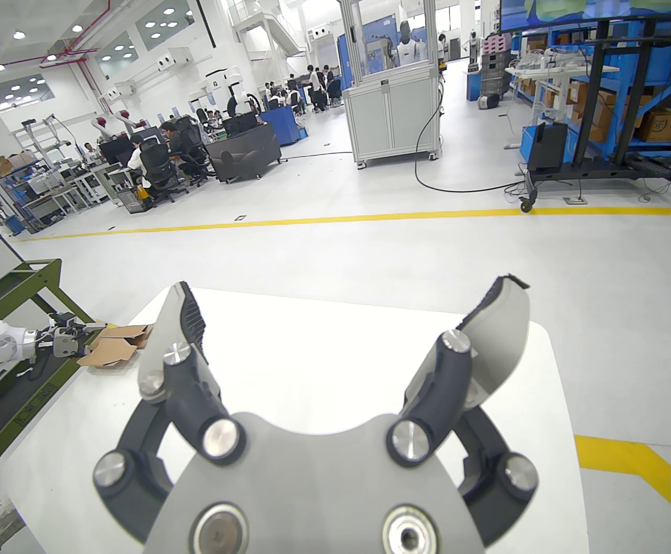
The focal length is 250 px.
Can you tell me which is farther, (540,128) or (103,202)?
(103,202)

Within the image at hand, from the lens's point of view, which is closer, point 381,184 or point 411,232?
point 411,232

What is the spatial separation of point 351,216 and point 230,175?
7.030ft

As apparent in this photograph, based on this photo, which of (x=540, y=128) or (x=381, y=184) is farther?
(x=381, y=184)

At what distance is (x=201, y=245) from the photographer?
2.34 meters

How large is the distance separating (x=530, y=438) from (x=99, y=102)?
7.20 metres

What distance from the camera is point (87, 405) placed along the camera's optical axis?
1.685ft

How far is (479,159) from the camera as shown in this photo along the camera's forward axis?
8.308 feet

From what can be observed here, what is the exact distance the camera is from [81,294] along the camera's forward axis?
200.2 cm

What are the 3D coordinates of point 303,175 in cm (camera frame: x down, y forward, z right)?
(-113.4, 331.6, -34.9)

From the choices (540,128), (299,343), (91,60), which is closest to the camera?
(299,343)

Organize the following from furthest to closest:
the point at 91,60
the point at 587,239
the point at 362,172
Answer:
the point at 91,60, the point at 362,172, the point at 587,239

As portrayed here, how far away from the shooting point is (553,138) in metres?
1.61

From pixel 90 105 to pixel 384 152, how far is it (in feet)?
18.79

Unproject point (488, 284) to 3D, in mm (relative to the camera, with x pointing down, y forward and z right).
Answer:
(120, 1282, 832)

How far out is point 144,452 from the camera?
0.06 metres

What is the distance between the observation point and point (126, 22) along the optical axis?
4.46 m

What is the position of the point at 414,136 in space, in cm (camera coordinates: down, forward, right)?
(-133.1, 264.7, 90.7)

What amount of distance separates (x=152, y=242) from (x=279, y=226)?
4.599ft

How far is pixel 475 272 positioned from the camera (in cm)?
136.7

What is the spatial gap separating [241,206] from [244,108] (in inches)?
61.99

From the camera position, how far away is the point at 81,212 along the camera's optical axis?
3.61 metres

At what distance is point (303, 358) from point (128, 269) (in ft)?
7.95
